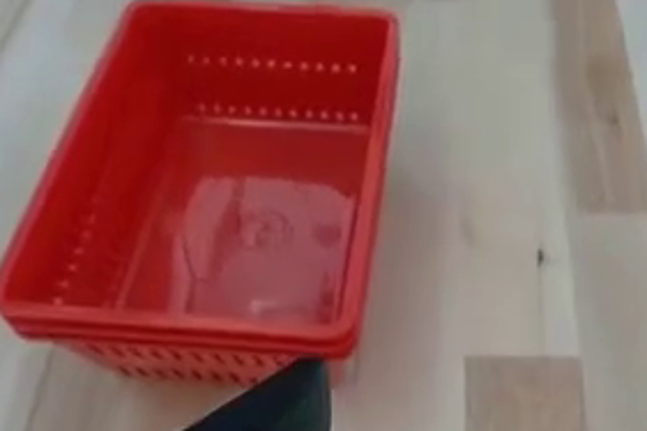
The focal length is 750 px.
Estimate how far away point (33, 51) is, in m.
0.40
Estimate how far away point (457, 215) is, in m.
0.34
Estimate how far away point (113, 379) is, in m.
0.29
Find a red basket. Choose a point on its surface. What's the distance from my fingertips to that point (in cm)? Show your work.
Where the fingertips would meet: at (502, 389), depth ~ 11.0 cm
Red basket: at (183, 270), depth ~ 31.4 cm
Ahead = object depth - fingertip depth = 31.4 - 11.0 = 20.4 cm
Right of the fingertips ~ -11.5 cm
Down from the fingertips ~ -1.4 cm
Total distance = sqrt(ahead**2 + right**2 + down**2) = sqrt(20.4**2 + (-11.5)**2 + (-1.4)**2) = 23.5 cm
